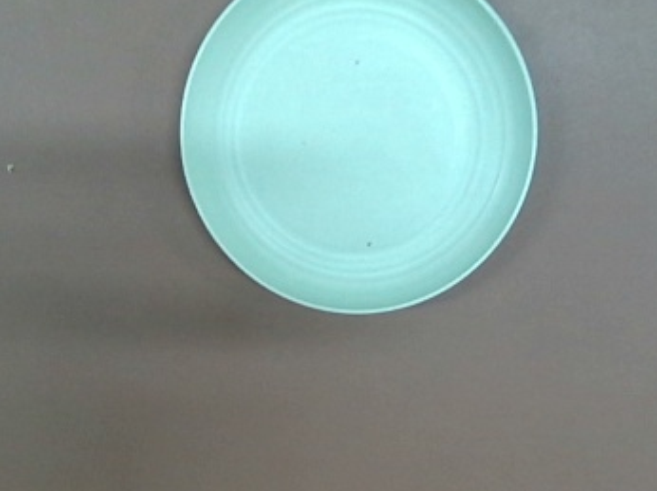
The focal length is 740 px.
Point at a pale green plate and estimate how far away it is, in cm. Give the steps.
Location: (359, 109)
Edges: (181, 130), (536, 130)
Size in pixels = 536 − 181 = 355 px
Actual size ≈ 22.7 cm
Distance = focal length × actual size / size in pixels = 740 × 22.7 / 355 = 47.3 cm
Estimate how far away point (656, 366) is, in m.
0.53
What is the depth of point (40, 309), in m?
0.53
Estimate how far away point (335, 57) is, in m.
0.47
